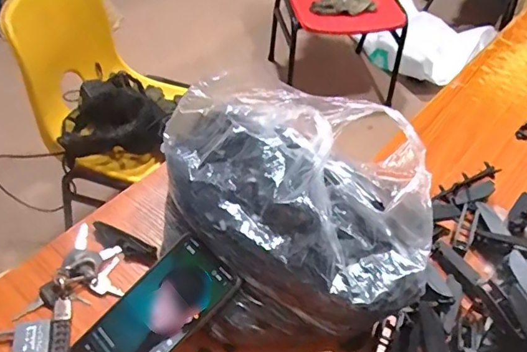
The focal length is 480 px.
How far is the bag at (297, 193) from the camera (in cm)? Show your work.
Endpoints: (165, 209), (431, 209)
Physical size ≈ 28.3 cm
Size in pixels = 431 − 165 = 266 px
Depth = focal length × physical size / size in pixels = 480 × 28.3 / 266 = 51.1 cm
